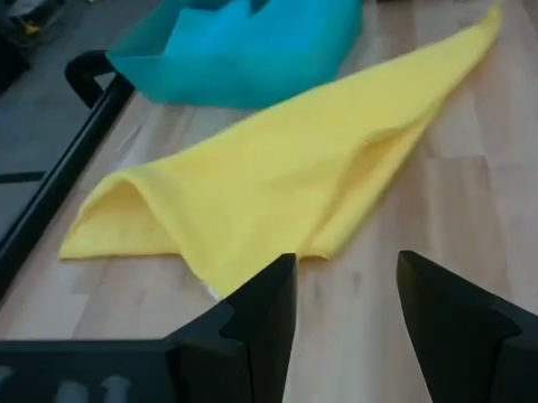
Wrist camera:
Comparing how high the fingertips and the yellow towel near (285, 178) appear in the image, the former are lower.
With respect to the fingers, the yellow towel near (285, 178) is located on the left.
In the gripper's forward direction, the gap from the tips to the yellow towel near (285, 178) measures 18 cm.
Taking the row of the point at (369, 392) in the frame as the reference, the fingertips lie above it.
